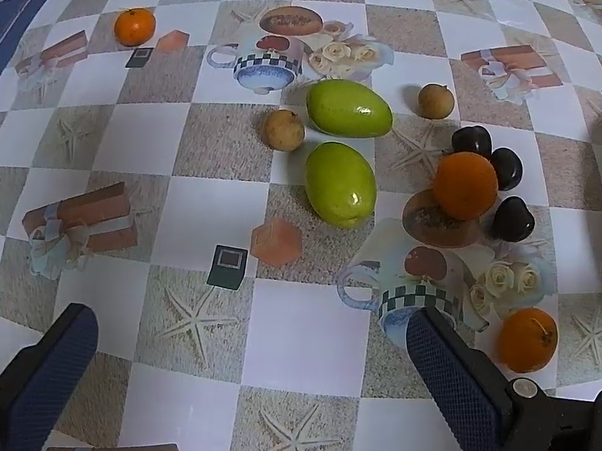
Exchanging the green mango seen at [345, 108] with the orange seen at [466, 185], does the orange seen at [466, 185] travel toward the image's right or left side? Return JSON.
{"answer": "left"}
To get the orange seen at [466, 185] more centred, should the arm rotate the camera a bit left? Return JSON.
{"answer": "no"}
